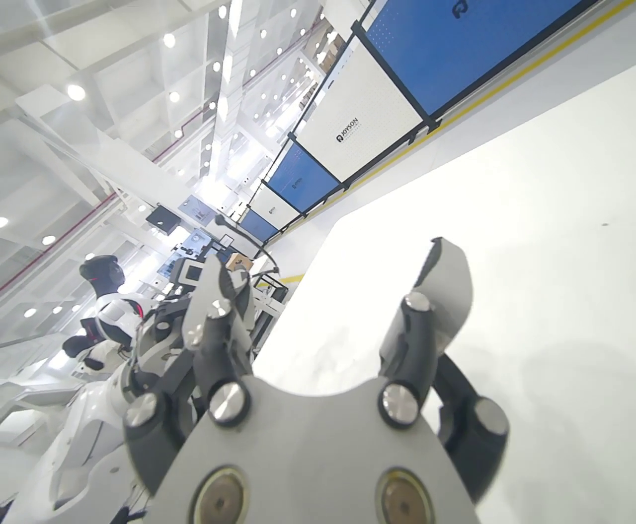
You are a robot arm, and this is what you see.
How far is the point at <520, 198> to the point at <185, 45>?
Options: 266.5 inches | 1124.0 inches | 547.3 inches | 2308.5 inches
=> 266.5 inches
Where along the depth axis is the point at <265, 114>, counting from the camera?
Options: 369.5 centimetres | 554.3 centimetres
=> 554.3 centimetres
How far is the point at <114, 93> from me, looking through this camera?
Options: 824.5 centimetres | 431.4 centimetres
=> 431.4 centimetres
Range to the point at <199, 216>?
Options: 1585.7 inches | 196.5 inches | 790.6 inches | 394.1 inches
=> 196.5 inches
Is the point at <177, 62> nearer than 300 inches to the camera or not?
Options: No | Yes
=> Yes
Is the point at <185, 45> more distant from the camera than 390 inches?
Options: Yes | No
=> No
